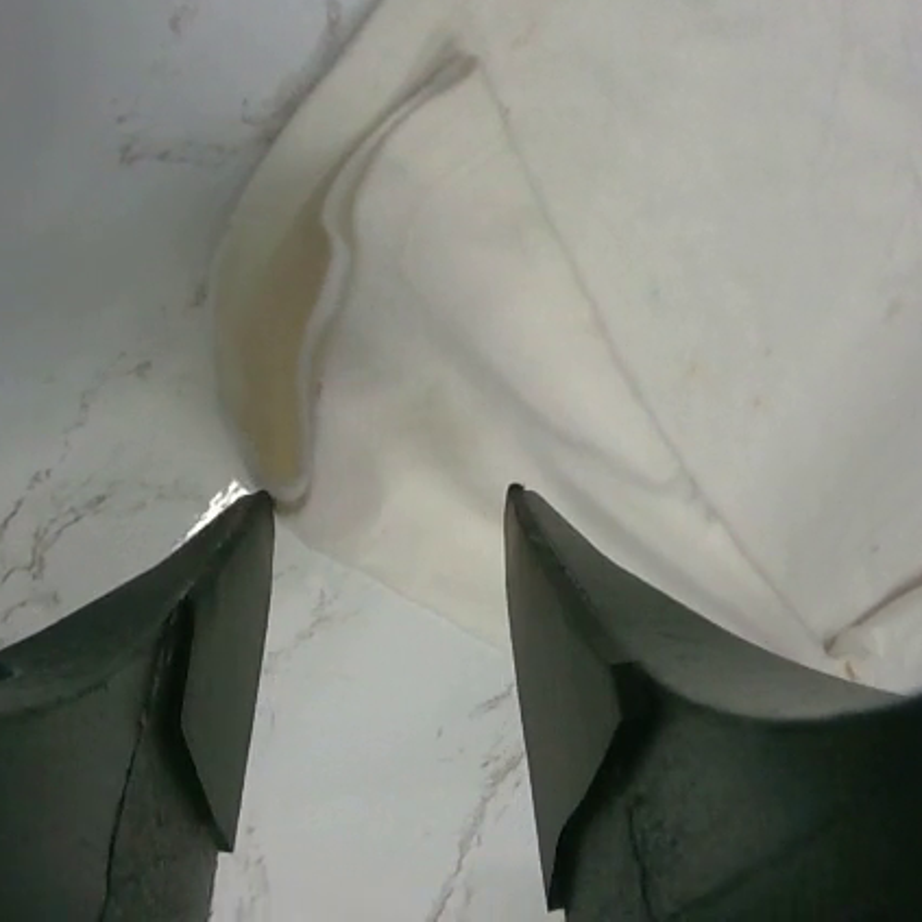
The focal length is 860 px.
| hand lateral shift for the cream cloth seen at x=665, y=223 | 0.082 m to the right |
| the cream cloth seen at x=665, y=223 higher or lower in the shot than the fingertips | higher |
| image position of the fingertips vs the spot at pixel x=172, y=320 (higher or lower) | lower |
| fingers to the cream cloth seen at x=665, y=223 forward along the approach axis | 0.120 m |
